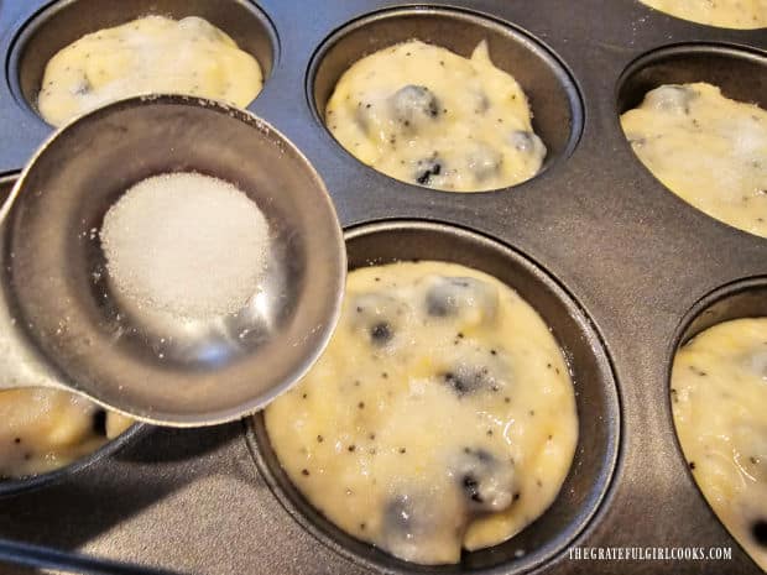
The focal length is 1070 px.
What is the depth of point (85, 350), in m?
0.167
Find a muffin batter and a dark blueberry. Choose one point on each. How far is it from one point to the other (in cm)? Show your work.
Muffin batter: at (431, 413), depth ≈ 20.0 cm
Dark blueberry: at (484, 480), depth ≈ 19.4 cm
Difference in the image plane ≈ 1.5 cm
Depth difference = 20.0 - 19.4 = 0.6 cm
Distance = √(difference in the image plane² + depth difference²) = √(1.5² + 0.6²) = 1.6 cm
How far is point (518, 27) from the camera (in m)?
0.262
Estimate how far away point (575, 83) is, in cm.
25.1
